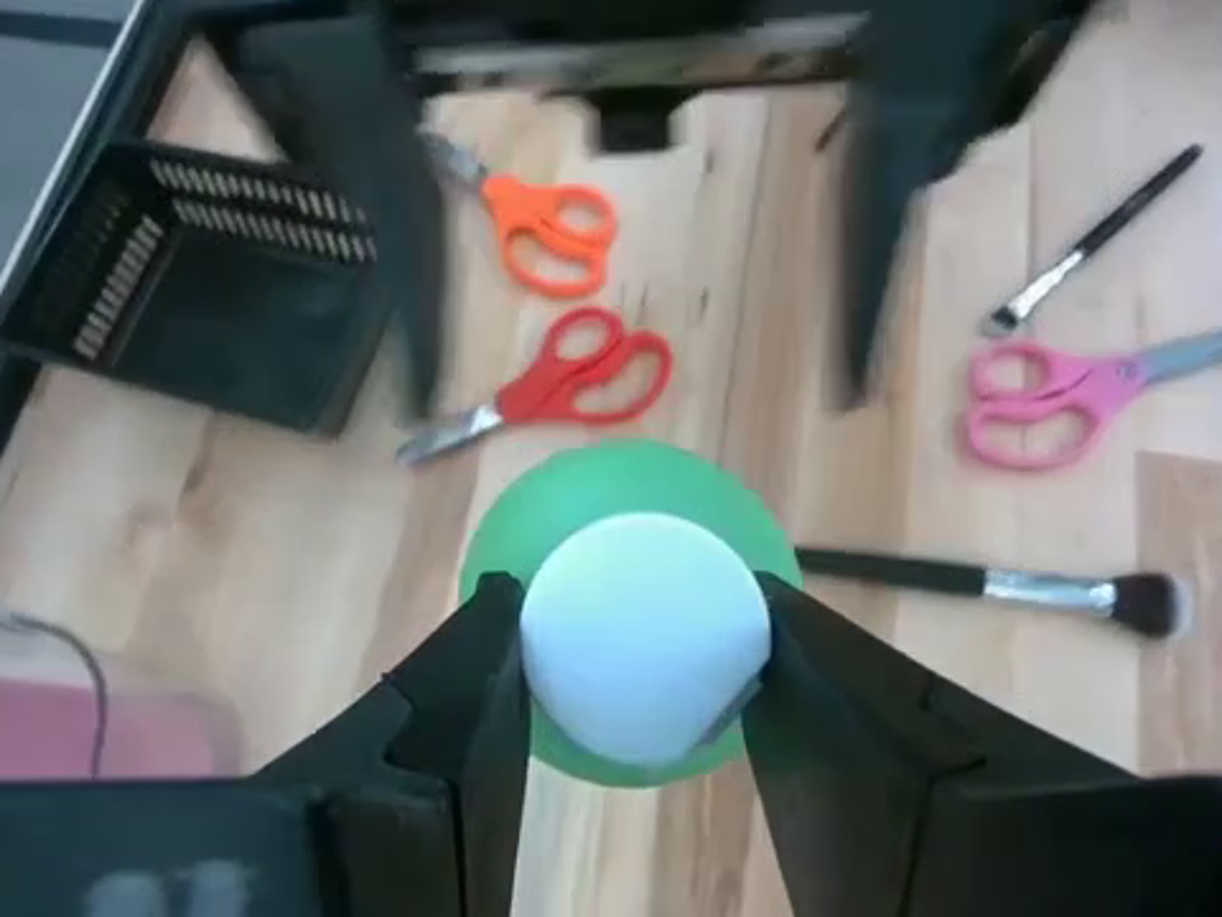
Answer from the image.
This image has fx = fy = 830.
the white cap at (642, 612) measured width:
26 millimeters.
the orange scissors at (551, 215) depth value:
392 millimeters.
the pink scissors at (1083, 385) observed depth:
341 millimeters.
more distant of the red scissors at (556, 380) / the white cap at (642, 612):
The red scissors.
